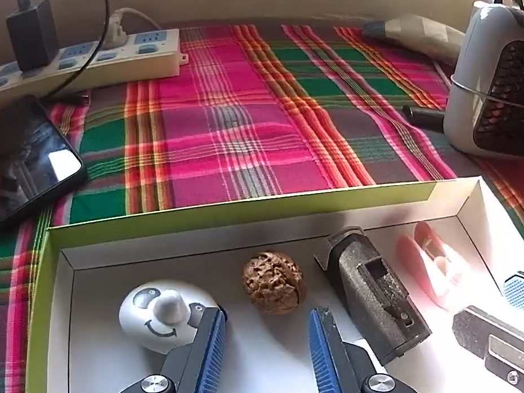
1. What's the grasp width for the brown wrinkled walnut? Answer in a sentence.
Edge to edge, the brown wrinkled walnut spans 26 millimetres.
2. How long would a straight line from the black phone at (27, 159) to the grey desk fan at (511, 77) be? Answer in a sentence.
The straight-line distance between the black phone and the grey desk fan is 360 millimetres.
3. Using depth, how far is the white power strip at (68, 68) from the brown wrinkled walnut at (273, 281)? Answer in a sentence.
Measured in 3D, the distance from the white power strip to the brown wrinkled walnut is 288 millimetres.
4. which is deeper the black phone or the brown wrinkled walnut
Answer in a sentence.
Of the two, the black phone and the brown wrinkled walnut, the farther is the black phone.
5. The pink plastic clip or the grey desk fan, farther from camera? Answer in a sentence.
Of the pink plastic clip and the grey desk fan, the one sitting further away is the grey desk fan.
